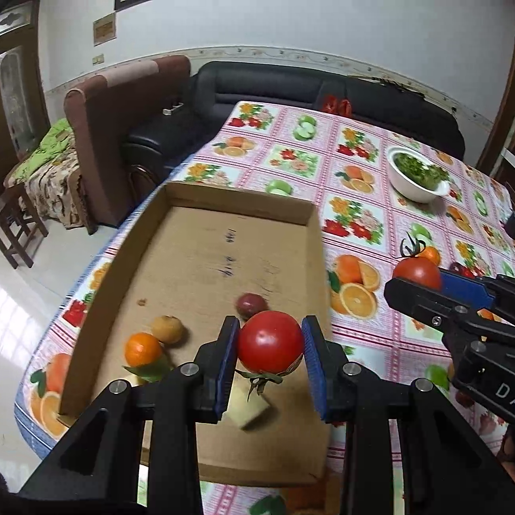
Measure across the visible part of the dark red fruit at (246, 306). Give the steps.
Real size ≈ 2.7 cm
Opposite edges: (236, 312), (263, 297)
Size in the image = sqrt((263 - 236)^2 + (312 - 297)^2) = 31 px
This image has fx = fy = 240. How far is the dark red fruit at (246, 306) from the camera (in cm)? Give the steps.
Distance from the camera = focal length * real size / size in the image = 240 * 2.7 / 31 = 20.9 cm
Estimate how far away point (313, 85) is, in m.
1.16
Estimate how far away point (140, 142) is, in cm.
103.6
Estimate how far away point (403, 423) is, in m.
0.06
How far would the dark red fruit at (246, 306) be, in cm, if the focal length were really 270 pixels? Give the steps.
Distance from the camera = focal length * real size / size in the image = 270 * 2.7 / 31 = 23.5 cm
